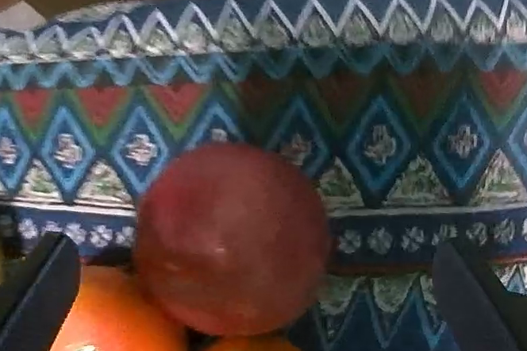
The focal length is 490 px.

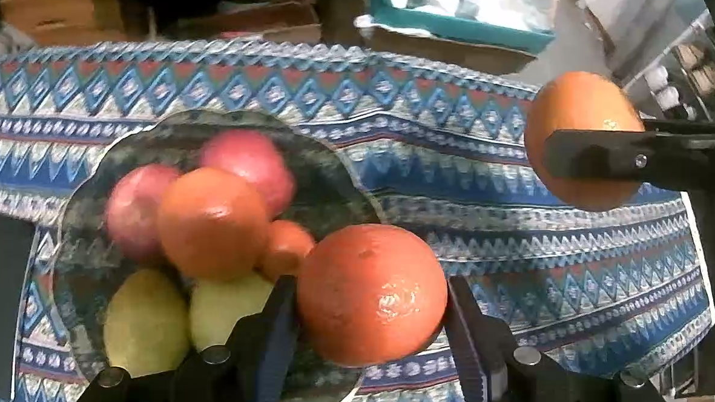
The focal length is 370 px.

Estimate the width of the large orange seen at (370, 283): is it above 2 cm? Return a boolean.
True
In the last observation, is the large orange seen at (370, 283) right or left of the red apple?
Right.
